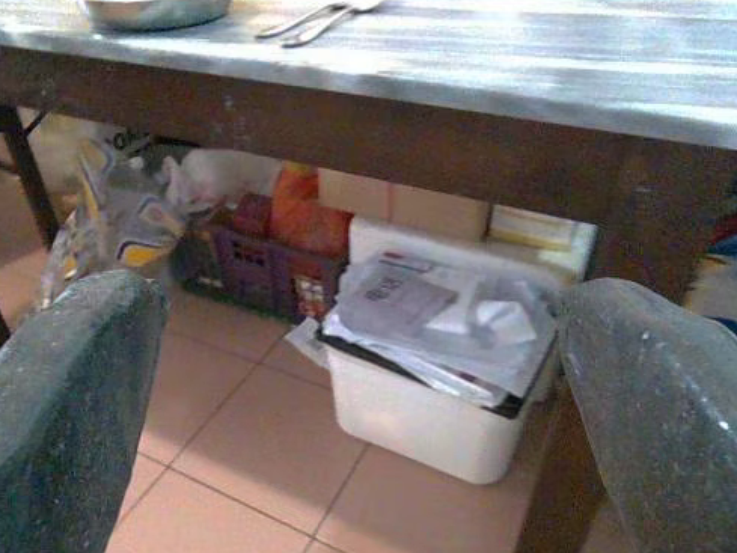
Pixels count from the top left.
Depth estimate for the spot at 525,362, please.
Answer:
82cm
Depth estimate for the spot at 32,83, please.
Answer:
61cm
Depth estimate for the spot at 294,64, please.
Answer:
43cm
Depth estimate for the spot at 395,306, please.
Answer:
90cm
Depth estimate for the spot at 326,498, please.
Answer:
95cm
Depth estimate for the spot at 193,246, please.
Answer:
129cm
